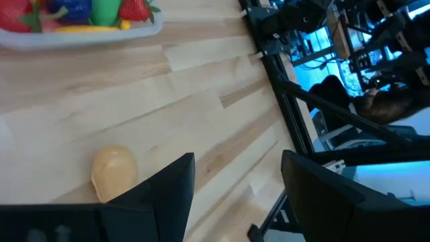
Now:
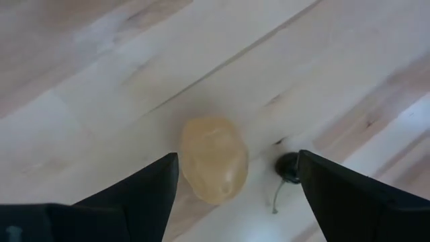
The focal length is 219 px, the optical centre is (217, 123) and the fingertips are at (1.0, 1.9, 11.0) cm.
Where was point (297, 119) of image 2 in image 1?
[166, 161]
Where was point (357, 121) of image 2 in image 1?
[203, 167]
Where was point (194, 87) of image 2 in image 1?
[105, 132]
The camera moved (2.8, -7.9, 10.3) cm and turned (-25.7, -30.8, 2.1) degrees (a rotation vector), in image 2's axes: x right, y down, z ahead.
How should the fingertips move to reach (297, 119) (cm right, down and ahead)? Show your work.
Same point in image 1: (166, 161)
Lens distortion: small
With the camera's turn undone = (166, 161) rotated by (25.7, 30.8, -2.1) degrees = (289, 58)
Parallax in y = 58 − 119 = -61 px
Pixels from centre = 58 − 123 = -65 px
Depth = (focal length × move down − pixels from centre × move ahead) ÷ parallax = (219 × (-7.9) − (-65) × 10.3) ÷ (-61) = (-1730.1 − (-669.5)) ÷ (-61) = -1060.6 ÷ (-61) = 17.4 cm
Right of the camera = (x − centre x) × depth ÷ focal length = (297 − 217) × 17.4 ÷ 219 = 6.4 cm
Down from the camera = (y − centre y) × depth ÷ focal length = (119 − 123) × 17.4 ÷ 219 = -0.3 cm
Offset = (right, down, depth) − fingertips = (6.4, -0.3, 17.4) − (1.0, 1.9, 11.0) = (5.4, -2.2, 6.4) cm
Between the fingers? no
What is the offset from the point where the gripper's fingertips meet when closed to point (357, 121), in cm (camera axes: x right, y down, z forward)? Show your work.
Same point in image 1: (203, 167)
Lens distortion: small
With the camera's turn undone = (203, 167) rotated by (25.7, 30.8, -2.1) degrees = (332, 62)
Parallax in y = 62 − 121 = -59 px
Pixels from centre = 62 − 123 = -61 px
Depth = (focal length × move down − pixels from centre × move ahead) ÷ parallax = (219 × (-7.9) − (-61) × 10.3) ÷ (-59) = (-1730.1 − (-628.3)) ÷ (-59) = -1101.8 ÷ (-59) = 18.7 cm
Right of the camera ≈ 12.2 cm
Down from the camera ≈ -0.2 cm
Offset = (right, down, depth) − fingertips = (12.2, -0.2, 18.7) − (1.0, 1.9, 11.0) = (11.2, -2.1, 7.7) cm
Between the fingers? no
